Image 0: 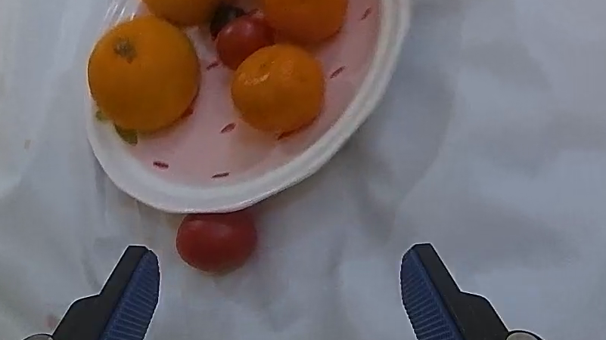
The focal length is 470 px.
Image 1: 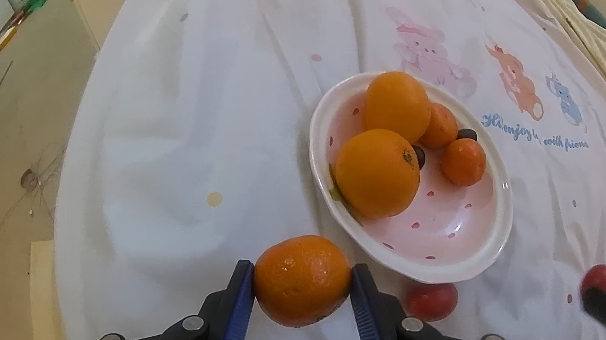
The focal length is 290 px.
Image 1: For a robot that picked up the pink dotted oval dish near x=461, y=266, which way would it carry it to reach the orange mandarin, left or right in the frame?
left
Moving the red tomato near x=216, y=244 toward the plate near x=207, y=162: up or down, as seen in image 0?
up
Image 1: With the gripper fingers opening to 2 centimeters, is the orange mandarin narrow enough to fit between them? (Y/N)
N
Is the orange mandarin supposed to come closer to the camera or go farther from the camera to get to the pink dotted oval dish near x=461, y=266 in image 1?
farther
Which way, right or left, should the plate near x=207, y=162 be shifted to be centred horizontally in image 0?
right
